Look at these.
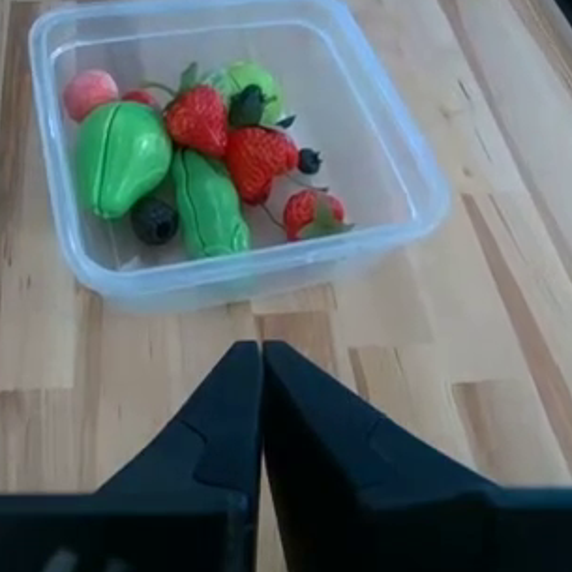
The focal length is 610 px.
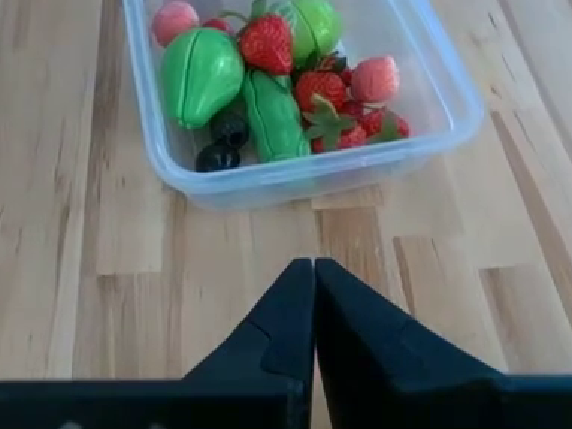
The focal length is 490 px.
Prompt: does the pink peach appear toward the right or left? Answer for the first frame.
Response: left

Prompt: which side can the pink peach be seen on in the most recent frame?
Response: right

